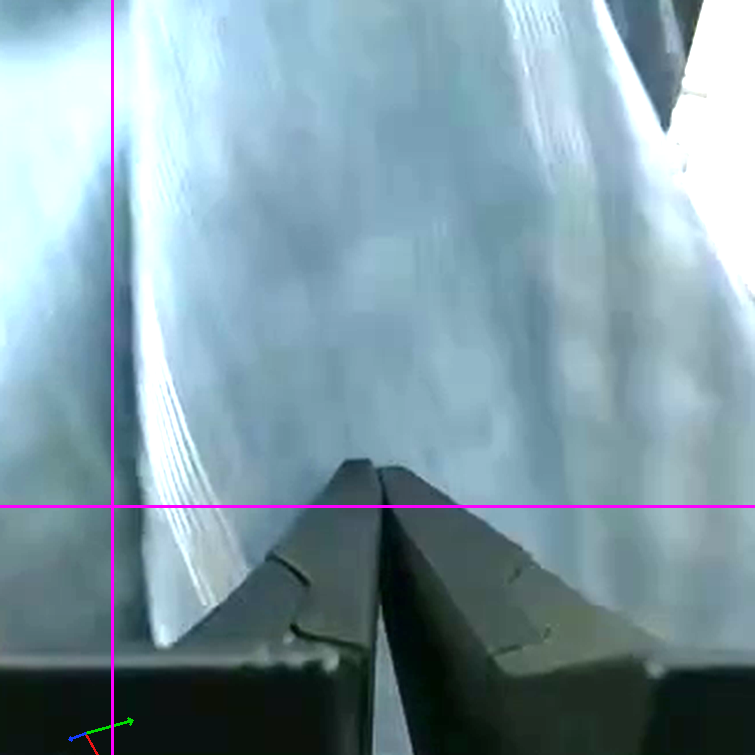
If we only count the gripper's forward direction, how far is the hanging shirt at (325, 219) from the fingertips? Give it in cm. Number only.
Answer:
1.4
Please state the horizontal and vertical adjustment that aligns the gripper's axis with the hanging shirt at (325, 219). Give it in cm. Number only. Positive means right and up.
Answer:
[-0.8, +3.8]
